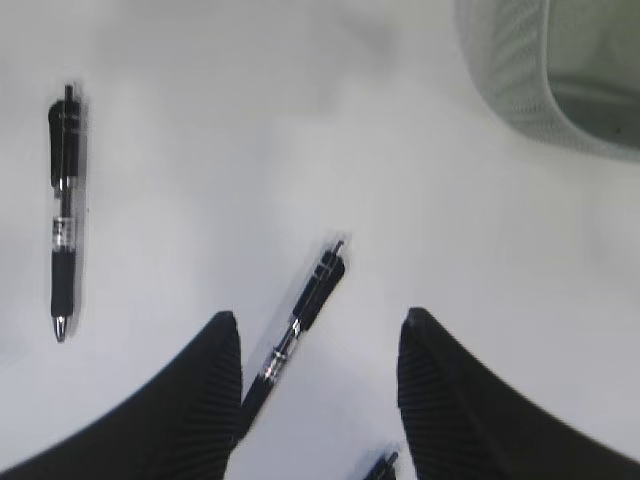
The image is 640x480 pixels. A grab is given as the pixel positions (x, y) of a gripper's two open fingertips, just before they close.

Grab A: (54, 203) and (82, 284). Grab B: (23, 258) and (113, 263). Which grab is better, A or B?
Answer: B

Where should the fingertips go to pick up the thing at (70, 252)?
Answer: [[35, 216], [98, 219]]

